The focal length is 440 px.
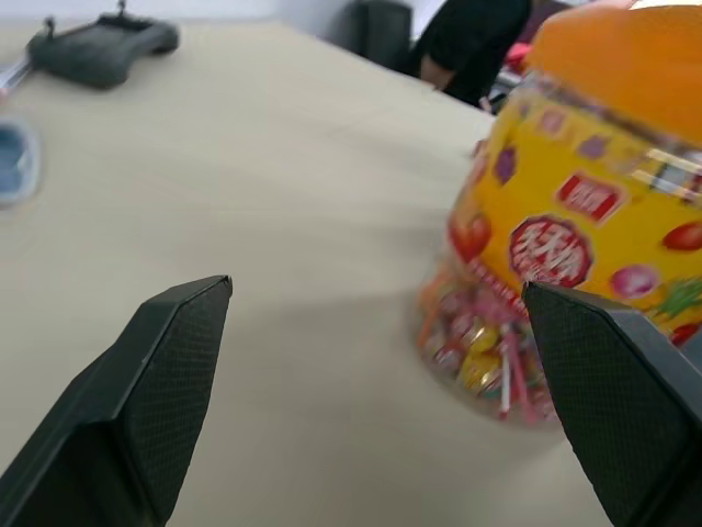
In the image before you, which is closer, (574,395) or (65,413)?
(65,413)

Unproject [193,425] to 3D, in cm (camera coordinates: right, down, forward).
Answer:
(-2.8, 2.9, 7.7)

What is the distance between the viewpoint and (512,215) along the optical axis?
0.18 meters

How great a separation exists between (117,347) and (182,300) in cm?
1.4

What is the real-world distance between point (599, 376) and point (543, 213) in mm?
111

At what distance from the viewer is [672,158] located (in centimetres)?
13.9

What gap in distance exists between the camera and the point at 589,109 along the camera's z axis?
153 millimetres

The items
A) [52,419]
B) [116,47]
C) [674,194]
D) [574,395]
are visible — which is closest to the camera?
[52,419]

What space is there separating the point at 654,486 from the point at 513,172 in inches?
5.53

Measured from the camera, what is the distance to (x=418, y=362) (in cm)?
27.1

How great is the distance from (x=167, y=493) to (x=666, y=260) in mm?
170

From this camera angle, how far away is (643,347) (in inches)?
2.56

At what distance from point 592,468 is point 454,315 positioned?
16.1 centimetres

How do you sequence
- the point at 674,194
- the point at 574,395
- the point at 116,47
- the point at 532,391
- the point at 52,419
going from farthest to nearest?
the point at 116,47 > the point at 532,391 > the point at 674,194 > the point at 574,395 > the point at 52,419

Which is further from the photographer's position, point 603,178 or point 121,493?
point 603,178

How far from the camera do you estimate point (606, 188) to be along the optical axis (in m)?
0.15

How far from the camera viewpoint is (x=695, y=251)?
14.9 centimetres

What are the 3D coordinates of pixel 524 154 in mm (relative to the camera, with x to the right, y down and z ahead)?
(71, -45, 174)

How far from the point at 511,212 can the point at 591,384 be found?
0.390 ft

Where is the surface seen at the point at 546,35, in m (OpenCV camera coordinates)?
(0.080, -0.093, 0.172)

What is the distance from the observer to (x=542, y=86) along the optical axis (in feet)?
0.56

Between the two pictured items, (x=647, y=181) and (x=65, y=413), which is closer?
(x=65, y=413)

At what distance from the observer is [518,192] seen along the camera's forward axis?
17.8cm
